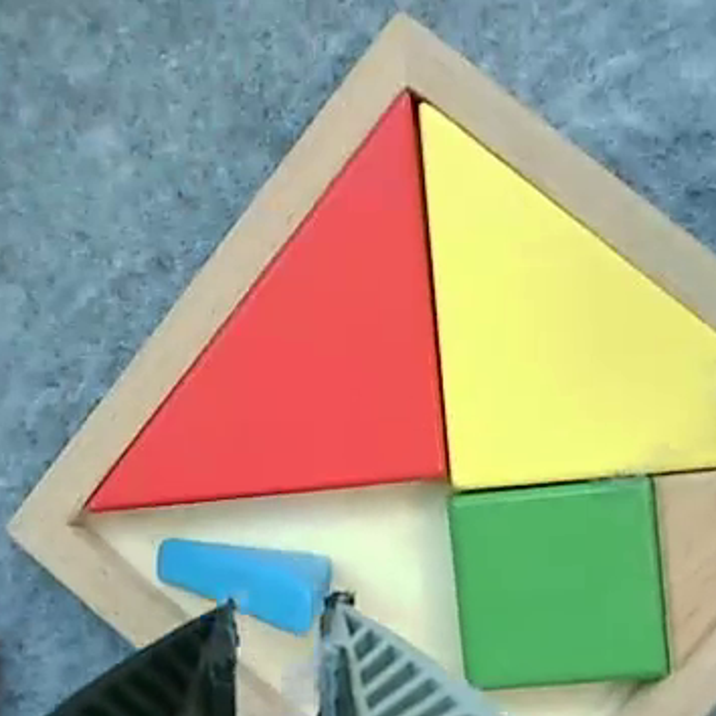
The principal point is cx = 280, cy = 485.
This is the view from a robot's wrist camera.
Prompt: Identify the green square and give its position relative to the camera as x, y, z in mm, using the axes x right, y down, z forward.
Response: [49, 13, 162]

